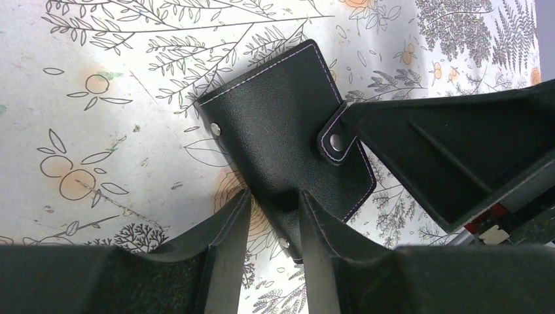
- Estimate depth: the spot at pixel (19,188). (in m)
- Around 0.103 m.
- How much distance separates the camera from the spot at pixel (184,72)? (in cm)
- I'd estimate 13.5 cm.
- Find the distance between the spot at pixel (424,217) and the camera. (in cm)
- About 24.3 cm.
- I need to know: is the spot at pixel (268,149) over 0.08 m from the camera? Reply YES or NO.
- YES.
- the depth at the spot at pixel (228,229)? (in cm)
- Approximately 9.3 cm.
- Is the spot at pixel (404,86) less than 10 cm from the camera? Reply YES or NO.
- NO.
